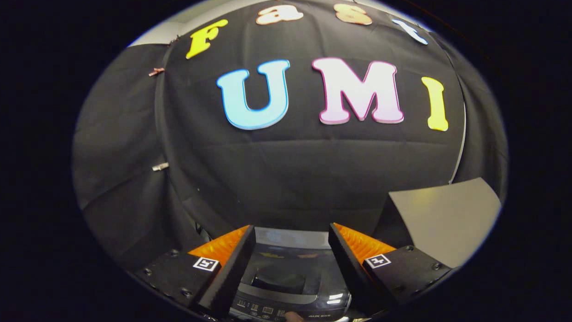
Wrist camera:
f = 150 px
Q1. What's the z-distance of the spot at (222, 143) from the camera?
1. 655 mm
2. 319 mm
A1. 1. 655 mm

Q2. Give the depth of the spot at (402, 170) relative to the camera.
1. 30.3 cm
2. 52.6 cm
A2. 2. 52.6 cm

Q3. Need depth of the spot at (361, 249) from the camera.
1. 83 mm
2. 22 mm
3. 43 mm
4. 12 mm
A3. 1. 83 mm

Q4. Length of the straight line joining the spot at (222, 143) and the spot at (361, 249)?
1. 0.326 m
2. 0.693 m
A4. 2. 0.693 m

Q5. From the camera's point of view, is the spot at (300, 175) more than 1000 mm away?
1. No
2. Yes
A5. 1. No

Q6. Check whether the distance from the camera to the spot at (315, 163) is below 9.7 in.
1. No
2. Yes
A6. 1. No

